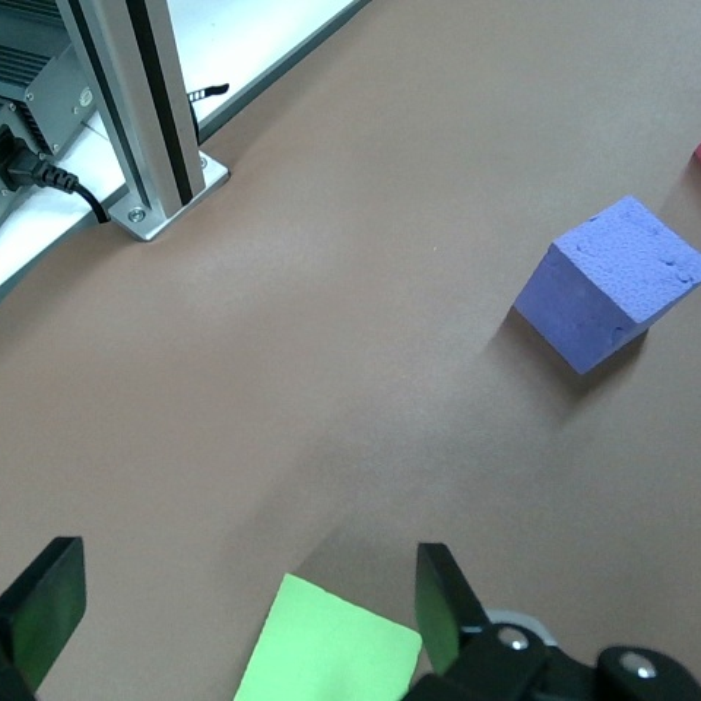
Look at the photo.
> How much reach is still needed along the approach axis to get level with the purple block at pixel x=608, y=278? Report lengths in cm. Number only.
13.2
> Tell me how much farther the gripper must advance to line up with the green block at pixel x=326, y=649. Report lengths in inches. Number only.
2.0
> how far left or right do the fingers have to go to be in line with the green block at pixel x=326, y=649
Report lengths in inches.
right by 1.0
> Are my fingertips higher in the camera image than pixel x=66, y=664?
yes
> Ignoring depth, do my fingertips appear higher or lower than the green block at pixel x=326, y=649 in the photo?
higher
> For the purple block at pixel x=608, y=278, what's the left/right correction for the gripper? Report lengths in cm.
right by 17.5
